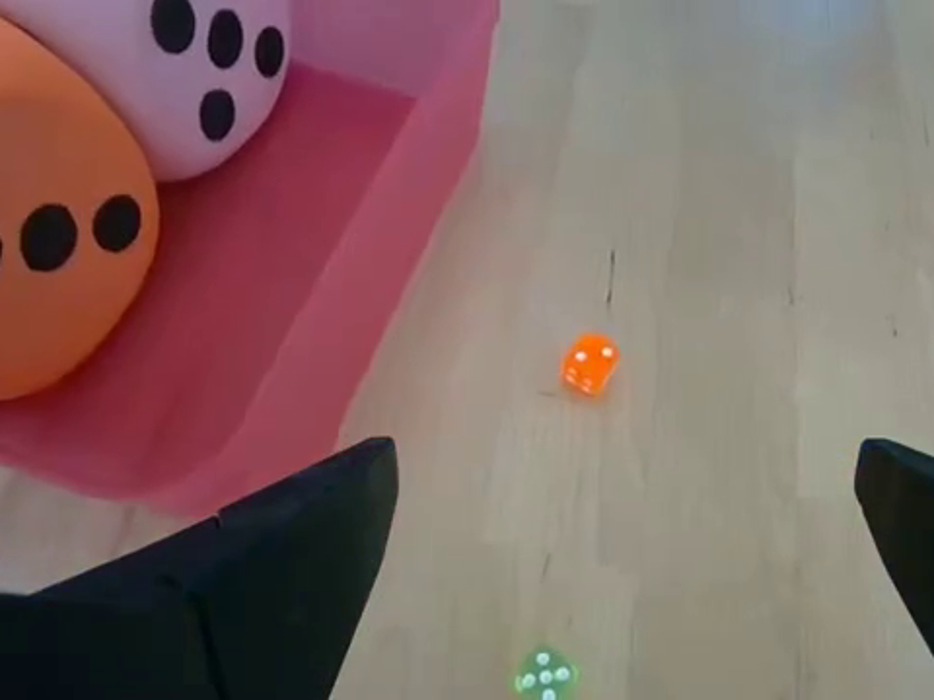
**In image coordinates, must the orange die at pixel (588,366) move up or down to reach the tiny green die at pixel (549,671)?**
down

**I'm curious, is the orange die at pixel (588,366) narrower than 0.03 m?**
yes

